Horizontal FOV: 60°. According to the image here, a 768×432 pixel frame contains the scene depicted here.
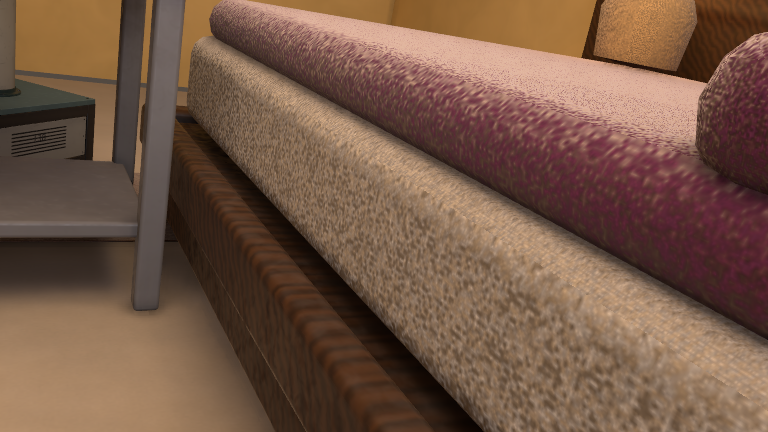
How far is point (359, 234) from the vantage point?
1.015 metres

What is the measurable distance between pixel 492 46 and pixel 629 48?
73.3 centimetres

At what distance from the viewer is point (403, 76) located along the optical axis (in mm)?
996

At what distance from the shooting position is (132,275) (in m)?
1.635

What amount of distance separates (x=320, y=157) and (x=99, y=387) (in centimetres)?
64.9

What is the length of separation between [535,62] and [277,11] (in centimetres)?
63.8

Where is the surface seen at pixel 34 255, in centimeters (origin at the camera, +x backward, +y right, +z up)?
(-181.0, -94.1, -10.6)

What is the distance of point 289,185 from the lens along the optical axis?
127.9cm

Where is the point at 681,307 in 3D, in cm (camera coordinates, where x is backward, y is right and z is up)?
(-56.6, 25.1, -7.7)

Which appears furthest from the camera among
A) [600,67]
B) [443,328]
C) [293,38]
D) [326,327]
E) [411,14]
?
[411,14]

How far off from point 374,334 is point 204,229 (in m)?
0.563

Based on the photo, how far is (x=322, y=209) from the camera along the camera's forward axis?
3.738ft

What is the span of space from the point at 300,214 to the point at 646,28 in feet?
5.887

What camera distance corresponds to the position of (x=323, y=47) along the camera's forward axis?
1.254 meters

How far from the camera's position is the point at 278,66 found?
57.30 inches

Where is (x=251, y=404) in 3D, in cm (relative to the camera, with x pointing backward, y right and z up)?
(-135.6, -26.7, -38.0)

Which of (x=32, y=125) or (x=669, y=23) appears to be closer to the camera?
(x=32, y=125)

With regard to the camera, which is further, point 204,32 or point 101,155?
point 204,32

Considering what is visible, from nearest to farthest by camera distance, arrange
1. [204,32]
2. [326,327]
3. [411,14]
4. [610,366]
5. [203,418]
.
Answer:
[610,366] → [326,327] → [203,418] → [204,32] → [411,14]

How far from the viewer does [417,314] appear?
86.6cm

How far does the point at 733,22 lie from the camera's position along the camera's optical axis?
8.323 ft

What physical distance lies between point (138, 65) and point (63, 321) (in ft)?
2.543

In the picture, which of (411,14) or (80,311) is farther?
(411,14)
